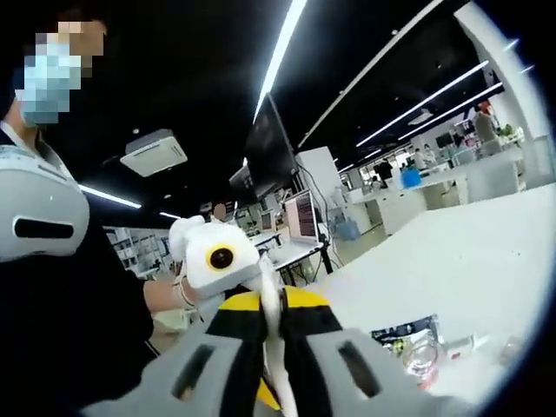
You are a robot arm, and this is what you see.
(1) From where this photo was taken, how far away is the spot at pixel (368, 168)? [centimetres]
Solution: I'd say 504.7 cm.
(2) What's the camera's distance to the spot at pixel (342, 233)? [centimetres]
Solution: The camera is 357.6 cm from the spot at pixel (342, 233).
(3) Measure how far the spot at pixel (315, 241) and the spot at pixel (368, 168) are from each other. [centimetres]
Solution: My estimate is 524.9 cm.
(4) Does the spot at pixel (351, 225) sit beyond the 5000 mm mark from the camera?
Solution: no
